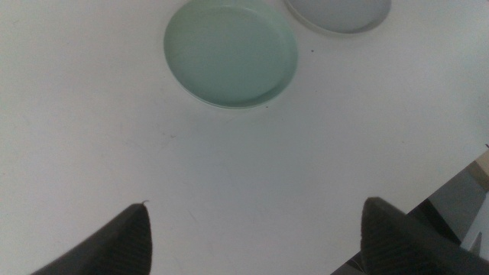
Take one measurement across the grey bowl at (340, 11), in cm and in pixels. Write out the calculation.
Physical size ~ 14.7 cm
Opposite edges: (296, 17), (386, 17)
Size in pixels = 386 - 296 = 90 px
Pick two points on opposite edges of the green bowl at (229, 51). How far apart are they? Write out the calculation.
Physical size ~ 18.3 cm
Opposite edges: (165, 54), (297, 54)
Size in pixels = 297 - 165 = 132 px
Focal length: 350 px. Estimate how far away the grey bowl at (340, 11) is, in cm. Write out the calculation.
Depth = focal length * physical size / size in pixels = 350 * 14.7 / 90 = 57.2 cm
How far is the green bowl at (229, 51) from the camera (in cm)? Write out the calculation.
Depth = focal length * physical size / size in pixels = 350 * 18.3 / 132 = 48.5 cm
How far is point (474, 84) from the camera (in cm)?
53.2
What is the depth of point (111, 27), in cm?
47.4
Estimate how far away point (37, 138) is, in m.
0.40
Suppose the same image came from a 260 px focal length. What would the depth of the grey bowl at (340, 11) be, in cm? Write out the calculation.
Depth = focal length * physical size / size in pixels = 260 * 14.7 / 90 = 42.5 cm
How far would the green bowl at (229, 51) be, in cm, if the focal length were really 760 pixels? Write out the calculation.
Depth = focal length * physical size / size in pixels = 760 * 18.3 / 132 = 105.4 cm
